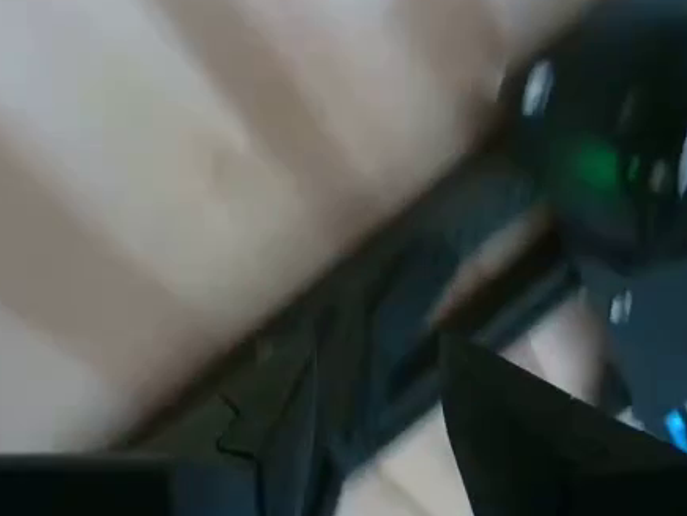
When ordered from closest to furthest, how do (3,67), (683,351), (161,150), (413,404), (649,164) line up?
(3,67) < (161,150) < (649,164) < (413,404) < (683,351)

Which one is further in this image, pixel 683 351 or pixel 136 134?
pixel 683 351

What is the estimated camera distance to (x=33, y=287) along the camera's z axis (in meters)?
0.153

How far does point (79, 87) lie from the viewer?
5.37 inches

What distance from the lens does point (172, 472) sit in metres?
0.035

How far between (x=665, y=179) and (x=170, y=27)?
16.1 centimetres

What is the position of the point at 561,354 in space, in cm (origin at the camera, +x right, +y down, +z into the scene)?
(10.7, 4.7, 25.3)

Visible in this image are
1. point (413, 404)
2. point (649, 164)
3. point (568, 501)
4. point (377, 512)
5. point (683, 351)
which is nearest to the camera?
point (568, 501)

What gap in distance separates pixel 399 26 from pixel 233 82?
0.180 ft

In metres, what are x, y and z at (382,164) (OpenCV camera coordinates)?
(0.013, -0.032, 0.178)

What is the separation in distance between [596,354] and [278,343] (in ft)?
0.582

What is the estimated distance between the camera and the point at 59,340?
162 millimetres

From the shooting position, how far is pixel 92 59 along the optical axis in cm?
13.5

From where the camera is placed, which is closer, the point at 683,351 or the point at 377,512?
the point at 683,351

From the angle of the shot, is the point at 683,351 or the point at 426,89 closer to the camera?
the point at 426,89

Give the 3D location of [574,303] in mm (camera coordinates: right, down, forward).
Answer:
(108, 21, 240)

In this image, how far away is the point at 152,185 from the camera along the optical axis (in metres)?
0.153

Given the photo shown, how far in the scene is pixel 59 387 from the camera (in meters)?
0.169

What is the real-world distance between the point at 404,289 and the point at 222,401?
0.341 feet

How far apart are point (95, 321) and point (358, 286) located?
0.087 metres

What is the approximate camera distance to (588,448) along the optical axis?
0.200ft

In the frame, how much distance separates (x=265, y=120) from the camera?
6.21 inches

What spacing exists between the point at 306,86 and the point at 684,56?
112 mm
